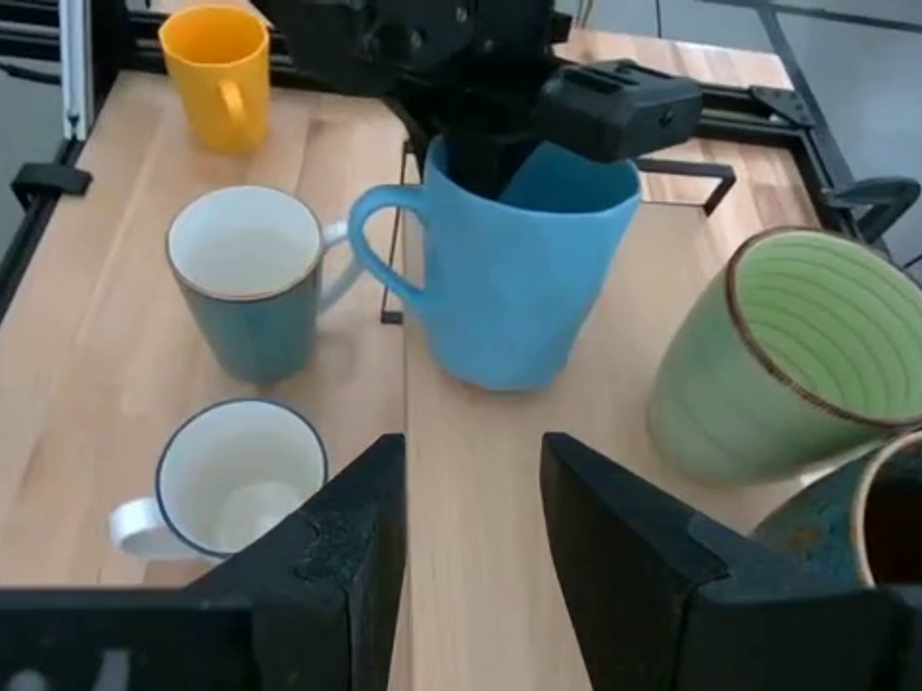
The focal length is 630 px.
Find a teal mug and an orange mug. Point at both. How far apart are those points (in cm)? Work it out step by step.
Teal mug: pixel (248, 242), depth ≈ 38.4 cm
Orange mug: pixel (216, 35), depth ≈ 54.2 cm
Offset across the image ≈ 22.1 cm
Depth offset = 54.2 − 38.4 = 15.8 cm
Distance = √(offset across the image² + depth offset²) = √(22.1² + 15.8²) = 27.2 cm
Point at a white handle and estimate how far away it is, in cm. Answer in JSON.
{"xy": [143, 536], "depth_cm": 31.0}
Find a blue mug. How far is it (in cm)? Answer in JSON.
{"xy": [517, 250], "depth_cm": 23.8}
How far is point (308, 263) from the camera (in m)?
0.377
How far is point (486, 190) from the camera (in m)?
0.258
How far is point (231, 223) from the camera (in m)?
0.390
